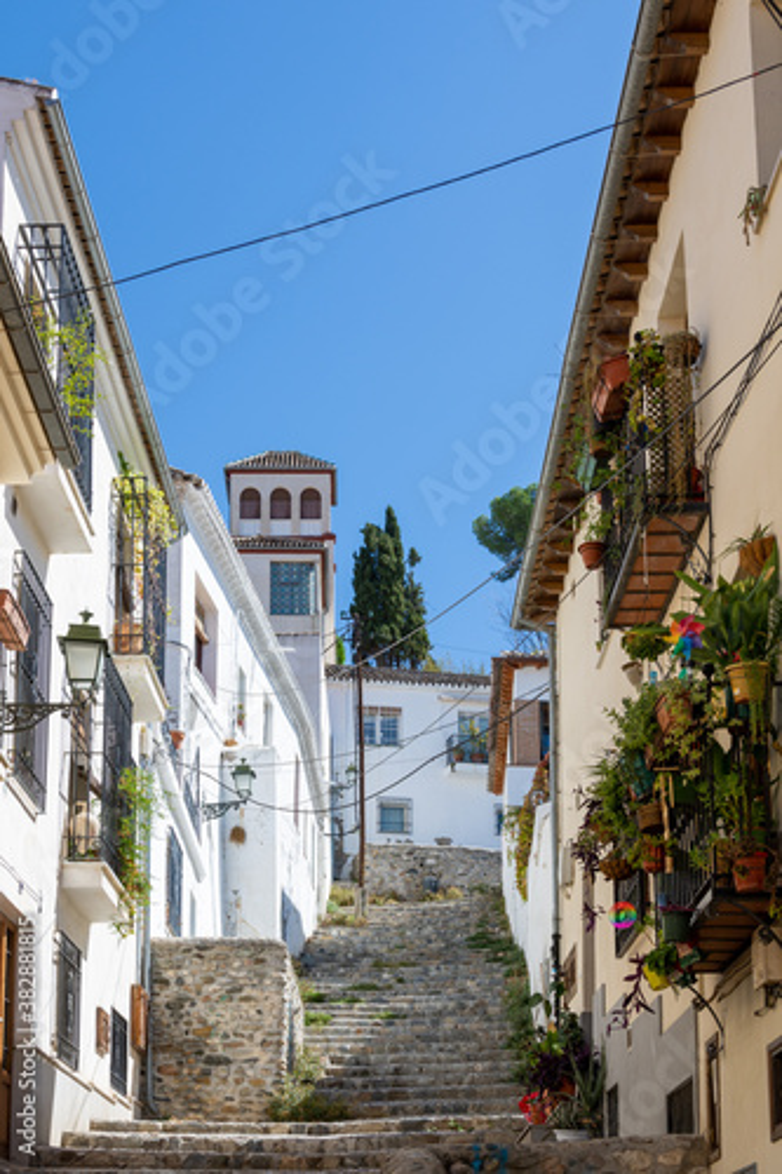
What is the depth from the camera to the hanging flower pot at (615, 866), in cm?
1189.1
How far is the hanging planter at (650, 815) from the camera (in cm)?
1075.0
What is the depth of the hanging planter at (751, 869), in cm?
890.6
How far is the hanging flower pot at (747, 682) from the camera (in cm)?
914.8
